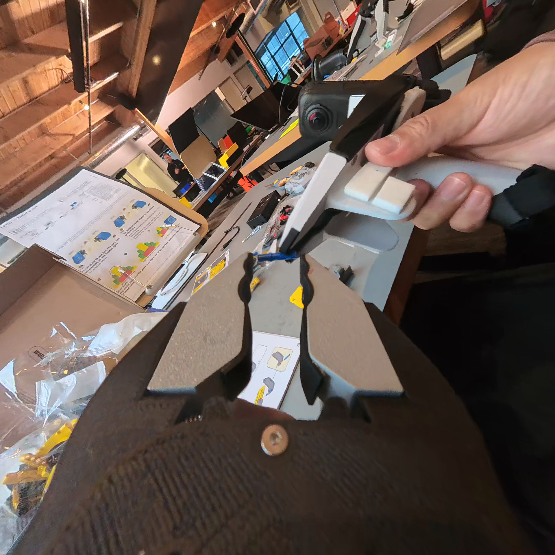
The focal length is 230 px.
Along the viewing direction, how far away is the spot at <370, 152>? 13.6 cm
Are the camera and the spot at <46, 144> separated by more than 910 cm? no
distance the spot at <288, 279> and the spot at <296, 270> 1.7 cm
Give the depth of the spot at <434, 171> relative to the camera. 14.9 cm
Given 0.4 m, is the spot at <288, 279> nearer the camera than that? yes
